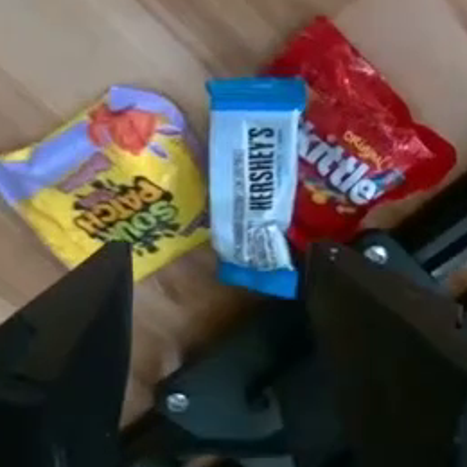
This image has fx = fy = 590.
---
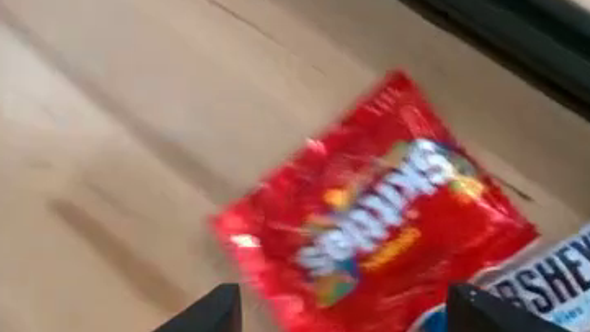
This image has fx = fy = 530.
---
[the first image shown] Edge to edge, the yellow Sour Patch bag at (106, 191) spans 7cm.
